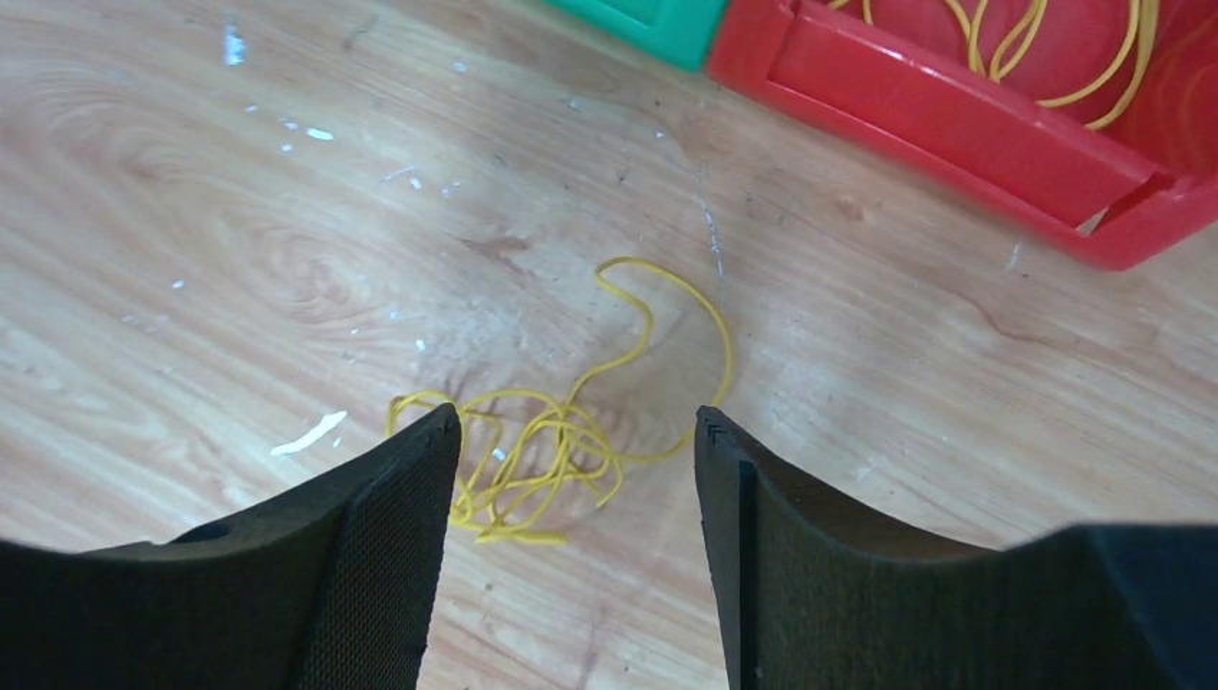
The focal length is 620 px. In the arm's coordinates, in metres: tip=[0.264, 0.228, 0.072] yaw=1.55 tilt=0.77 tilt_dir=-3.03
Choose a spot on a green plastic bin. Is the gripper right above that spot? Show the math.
Green plastic bin: pixel (670, 28)
Where the gripper would land: (608, 381)
Offset right in the image ≈ 0.020 m
Offset up in the image ≈ 0.098 m
Image right, in the arm's axes = (cos(yaw), sin(yaw)) = (cos(1.55), sin(1.55)) = (0.021, 1.000)
Image up, in the arm's axes = (-sin(yaw), cos(yaw)) = (-1.000, 0.021)
Move = offset right · image right + offset up · image up = 0.020 · (0.021, 1.000) + 0.098 · (-1.000, 0.021) = (-0.098, 0.022) m
Goal = tip + move = (0.264, 0.228) + (-0.098, 0.022) = (0.166, 0.250) m
Distance to move = √((-0.098)² + 0.022²) = 0.100 m
Lined up (within 0.02 m)? 0.100 ≥ 0.02, so no
